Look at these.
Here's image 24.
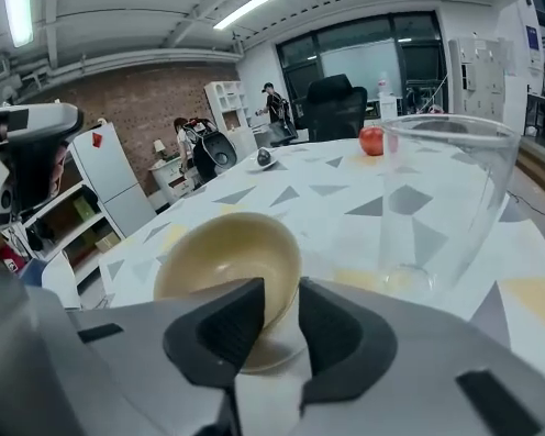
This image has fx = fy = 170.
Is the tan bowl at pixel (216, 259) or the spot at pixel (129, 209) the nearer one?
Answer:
The tan bowl at pixel (216, 259).
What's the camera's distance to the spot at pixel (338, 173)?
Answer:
About 326 millimeters.
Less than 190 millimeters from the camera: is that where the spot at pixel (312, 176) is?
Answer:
No.
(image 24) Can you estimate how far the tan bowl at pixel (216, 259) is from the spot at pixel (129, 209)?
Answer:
About 2404 millimeters.
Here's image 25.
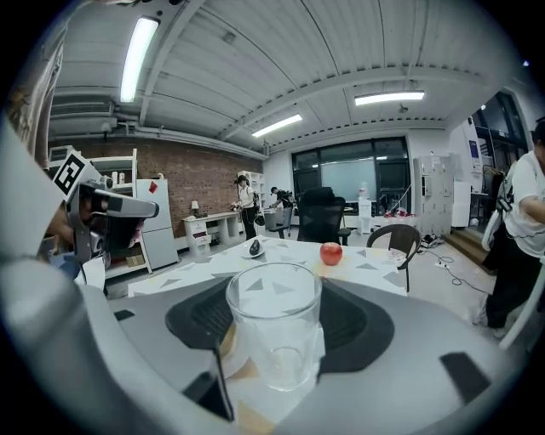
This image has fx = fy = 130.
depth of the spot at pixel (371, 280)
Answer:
About 291 millimeters.
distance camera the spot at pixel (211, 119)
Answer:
About 2310 millimeters.
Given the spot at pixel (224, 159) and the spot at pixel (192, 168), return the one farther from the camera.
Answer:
The spot at pixel (224, 159).
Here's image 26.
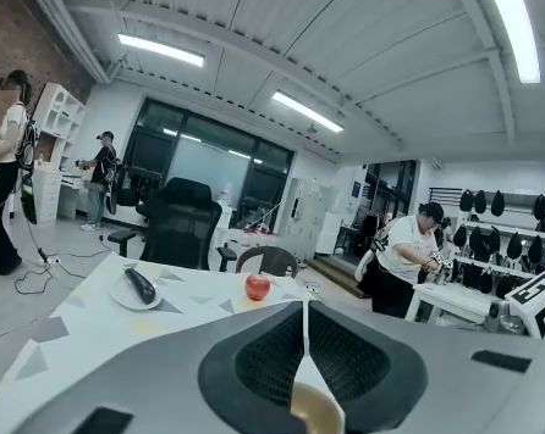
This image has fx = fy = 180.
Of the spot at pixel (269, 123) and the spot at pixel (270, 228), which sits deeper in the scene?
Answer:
The spot at pixel (270, 228).
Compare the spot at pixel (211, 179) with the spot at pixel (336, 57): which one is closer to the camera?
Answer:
The spot at pixel (336, 57).
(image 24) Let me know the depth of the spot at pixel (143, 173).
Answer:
About 2308 millimeters.
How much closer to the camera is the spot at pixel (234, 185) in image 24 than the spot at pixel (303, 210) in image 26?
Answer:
3528 millimeters.
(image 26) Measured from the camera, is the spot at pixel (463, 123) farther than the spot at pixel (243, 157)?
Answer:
No.
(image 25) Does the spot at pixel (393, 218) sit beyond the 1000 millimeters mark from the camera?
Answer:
Yes.
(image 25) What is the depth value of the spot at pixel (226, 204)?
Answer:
About 3548 millimeters.
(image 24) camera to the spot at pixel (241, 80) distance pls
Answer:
About 3426 millimeters.
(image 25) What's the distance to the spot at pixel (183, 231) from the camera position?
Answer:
About 2557 millimeters.
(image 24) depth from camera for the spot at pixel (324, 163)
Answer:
About 392 millimeters.
